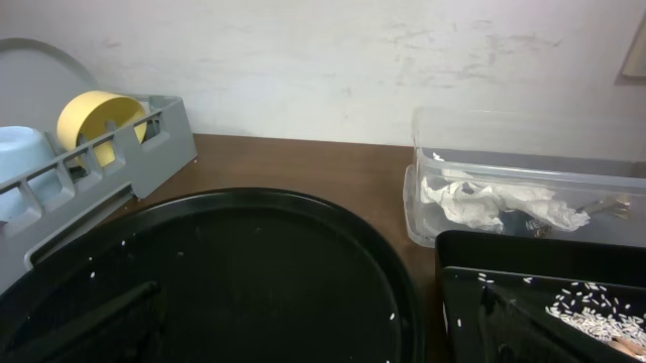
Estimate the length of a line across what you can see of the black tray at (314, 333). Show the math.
Real size ≈ 35.4 cm
Edges: (24, 275), (408, 275)
Apparent size = 408 − 24 = 384 px
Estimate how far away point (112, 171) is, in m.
0.397
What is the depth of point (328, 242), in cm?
36.6
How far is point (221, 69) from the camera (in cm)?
59.6
